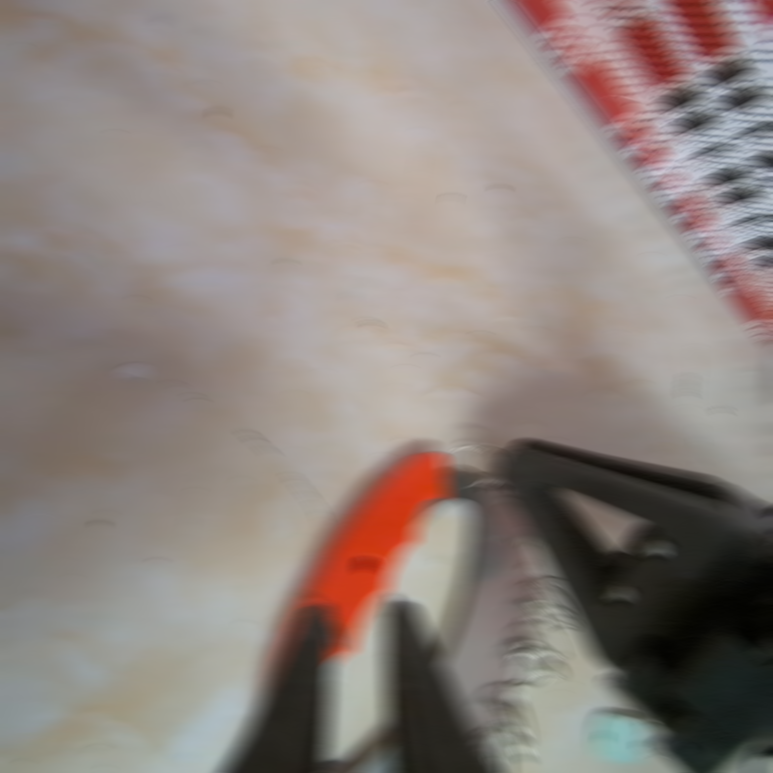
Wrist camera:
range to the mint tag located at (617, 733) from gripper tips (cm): 26.9
